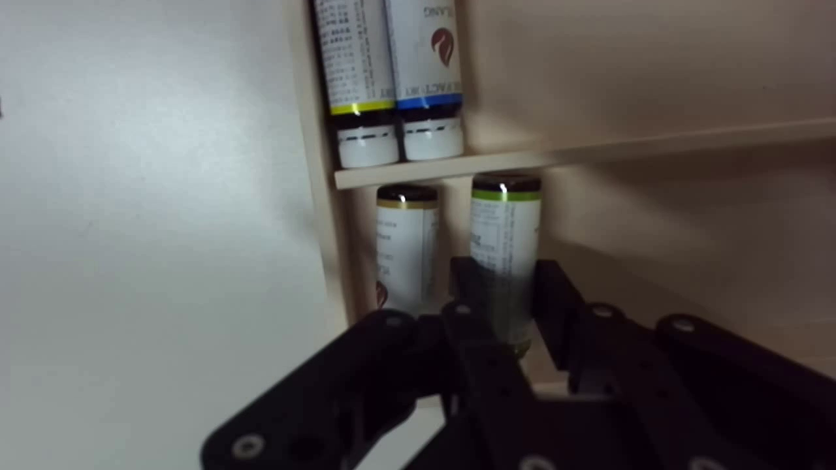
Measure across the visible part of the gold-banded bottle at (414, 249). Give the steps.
Physical size: about 2.3 cm
Edges: (376, 249), (437, 250)
Apparent size = sqrt((437 - 376)^2 + (250 - 249)^2) = 61 px
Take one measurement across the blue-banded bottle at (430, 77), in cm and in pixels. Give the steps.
Physical size: about 2.4 cm
Edges: (393, 81), (460, 74)
Apparent size = sqrt((460 - 393)^2 + (81 - 74)^2) = 67 px
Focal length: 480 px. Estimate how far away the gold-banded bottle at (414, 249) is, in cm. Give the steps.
Depth = focal length * physical size / apparent size = 480 * 2.3 / 61 = 18.1 cm
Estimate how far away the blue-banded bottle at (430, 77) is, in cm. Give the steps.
Depth = focal length * physical size / apparent size = 480 * 2.4 / 67 = 17.2 cm
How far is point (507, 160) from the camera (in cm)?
17.9
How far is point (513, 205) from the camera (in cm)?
15.9
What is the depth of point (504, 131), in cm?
19.0
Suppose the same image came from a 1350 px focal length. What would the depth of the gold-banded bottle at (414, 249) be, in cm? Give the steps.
Depth = focal length * physical size / apparent size = 1350 * 2.3 / 61 = 50.9 cm
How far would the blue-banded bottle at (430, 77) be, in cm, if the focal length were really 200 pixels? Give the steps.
Depth = focal length * physical size / apparent size = 200 * 2.4 / 67 = 7.2 cm
